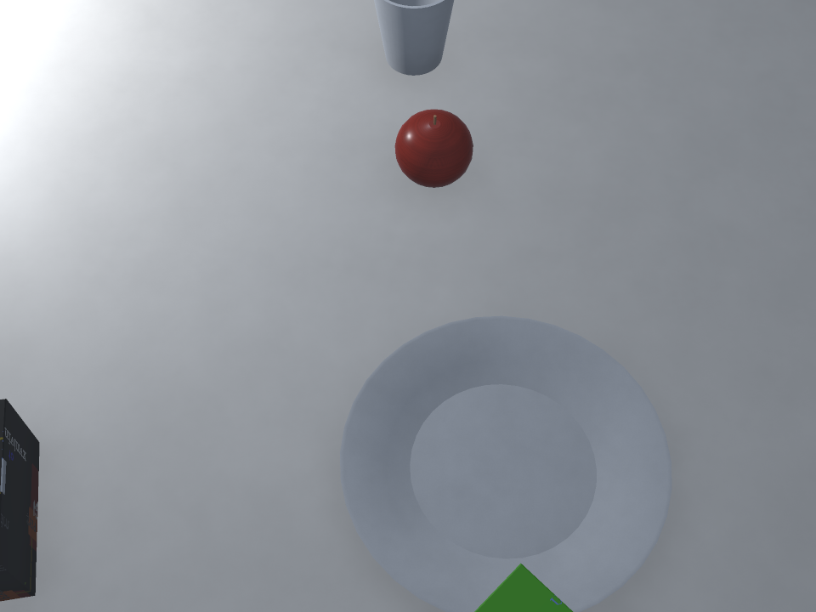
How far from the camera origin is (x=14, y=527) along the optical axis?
0.709 meters

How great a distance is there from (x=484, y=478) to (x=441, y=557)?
73 mm

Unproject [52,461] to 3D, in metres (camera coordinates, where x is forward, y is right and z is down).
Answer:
(0.789, -0.279, 0.122)

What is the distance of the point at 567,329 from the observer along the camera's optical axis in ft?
2.792

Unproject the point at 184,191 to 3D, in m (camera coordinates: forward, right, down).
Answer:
(0.930, -0.206, -0.106)

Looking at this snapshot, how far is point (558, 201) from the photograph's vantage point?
923 mm

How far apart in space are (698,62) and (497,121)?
0.221 metres

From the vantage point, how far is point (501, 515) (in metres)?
0.760

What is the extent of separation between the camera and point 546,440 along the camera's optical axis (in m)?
0.792

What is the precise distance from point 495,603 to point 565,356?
33.9cm

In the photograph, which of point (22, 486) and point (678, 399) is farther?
point (678, 399)

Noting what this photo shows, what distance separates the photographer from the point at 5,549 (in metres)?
0.684

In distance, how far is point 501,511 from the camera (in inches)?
30.00

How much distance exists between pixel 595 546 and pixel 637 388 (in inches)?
5.21

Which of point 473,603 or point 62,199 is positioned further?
point 62,199

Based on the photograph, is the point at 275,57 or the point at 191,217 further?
the point at 275,57

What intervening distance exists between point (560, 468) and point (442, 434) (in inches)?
3.76

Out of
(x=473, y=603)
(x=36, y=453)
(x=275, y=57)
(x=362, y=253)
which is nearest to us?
(x=473, y=603)

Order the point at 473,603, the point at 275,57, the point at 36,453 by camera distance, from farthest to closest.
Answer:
the point at 275,57 > the point at 36,453 > the point at 473,603

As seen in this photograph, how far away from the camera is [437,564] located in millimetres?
733

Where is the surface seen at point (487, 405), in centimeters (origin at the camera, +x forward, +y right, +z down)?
(80.9, 6.4, 8.0)

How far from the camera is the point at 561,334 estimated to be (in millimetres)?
822

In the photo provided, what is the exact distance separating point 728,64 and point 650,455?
0.455 metres
